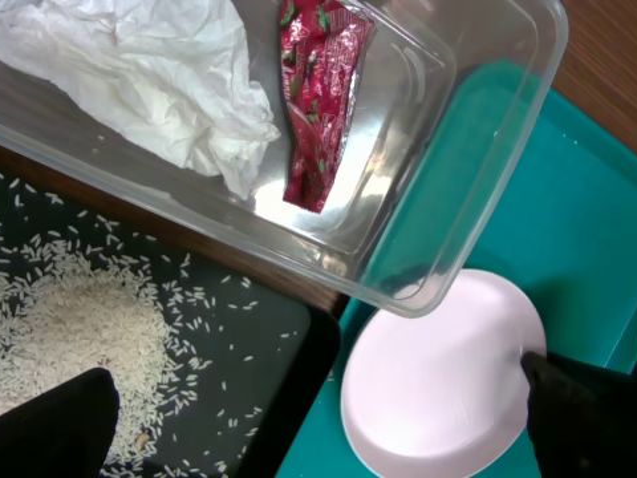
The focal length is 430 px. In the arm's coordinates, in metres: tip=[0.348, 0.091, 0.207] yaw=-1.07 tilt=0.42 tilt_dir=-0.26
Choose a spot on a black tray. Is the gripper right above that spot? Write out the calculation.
Black tray: pixel (275, 383)
Where the gripper would land: (232, 245)
Gap right in the picture ≈ 0.030 m
Gap up in the picture ≈ -0.107 m
Picture right, in the arm's axes = (cos(yaw), sin(yaw)) = (cos(-1.07), sin(-1.07)) = (0.480, -0.877)
Picture up, in the arm's axes = (-sin(yaw), cos(yaw)) = (0.877, 0.480)
Move = gap right × picture right + gap up × picture up = 0.030 × (0.480, -0.877) + (-0.107) × (0.877, 0.480) = (-0.079, -0.078) m
Goal = tip + move = (0.348, 0.091) + (-0.079, -0.078) = (0.269, 0.013) m
Length of the move = √((-0.079)² + (-0.078)²) = 0.111 m
Lined up (within 0.02 m)? 0.111 ≥ 0.02, so no
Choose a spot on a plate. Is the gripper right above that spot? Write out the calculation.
Plate: pixel (434, 389)
Where the gripper would land: (232, 245)
Gap right in the picture ≈ 0.167 m
Gap up in the picture ≈ -0.131 m
Picture right, in the arm's axes = (cos(yaw), sin(yaw)) = (cos(-1.07), sin(-1.07)) = (0.480, -0.877)
Picture up, in the arm's axes = (-sin(yaw), cos(yaw)) = (0.877, 0.480)
Move = gap right × picture right + gap up × picture up = 0.167 × (0.480, -0.877) + (-0.131) × (0.877, 0.480) = (-0.035, -0.209) m
Goal = tip + move = (0.348, 0.091) + (-0.035, -0.209) = (0.313, -0.118) m
Length of the move = √((-0.035)² + (-0.209)²) = 0.212 m
Lined up (within 0.02 m)? 0.212 ≥ 0.02, so no
